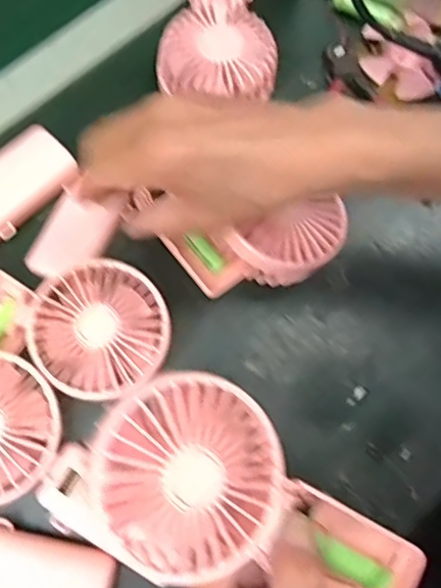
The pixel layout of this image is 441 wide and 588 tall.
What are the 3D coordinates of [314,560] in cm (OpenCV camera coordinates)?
(4.1, 12.0, 26.7)

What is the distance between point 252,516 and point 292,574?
28 millimetres

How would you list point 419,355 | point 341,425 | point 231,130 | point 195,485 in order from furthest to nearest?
point 419,355 → point 341,425 → point 231,130 → point 195,485

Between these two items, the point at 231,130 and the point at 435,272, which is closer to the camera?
the point at 231,130

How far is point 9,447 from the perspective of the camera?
0.323 m

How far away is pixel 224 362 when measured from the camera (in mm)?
394

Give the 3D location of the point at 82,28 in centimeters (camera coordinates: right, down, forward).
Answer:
(-11.4, -21.8, 45.5)

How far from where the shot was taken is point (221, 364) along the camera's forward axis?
39.3cm

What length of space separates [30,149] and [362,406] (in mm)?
292

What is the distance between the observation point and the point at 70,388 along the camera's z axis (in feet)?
1.124

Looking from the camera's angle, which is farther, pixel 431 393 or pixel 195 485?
pixel 431 393

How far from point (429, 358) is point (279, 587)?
0.750 feet

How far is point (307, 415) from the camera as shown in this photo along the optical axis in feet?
1.277

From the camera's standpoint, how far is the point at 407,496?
386mm

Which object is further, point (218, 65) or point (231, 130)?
point (218, 65)

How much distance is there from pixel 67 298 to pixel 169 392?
13.4cm

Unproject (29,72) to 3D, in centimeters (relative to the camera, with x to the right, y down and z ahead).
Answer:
(-15.3, -17.7, 43.9)

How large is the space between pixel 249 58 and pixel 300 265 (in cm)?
16.2

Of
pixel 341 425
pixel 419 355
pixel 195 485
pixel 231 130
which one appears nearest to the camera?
pixel 195 485

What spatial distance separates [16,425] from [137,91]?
0.285 meters

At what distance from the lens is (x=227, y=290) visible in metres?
0.395

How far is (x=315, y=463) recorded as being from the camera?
15.24 inches

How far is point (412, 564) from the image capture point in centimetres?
31.2
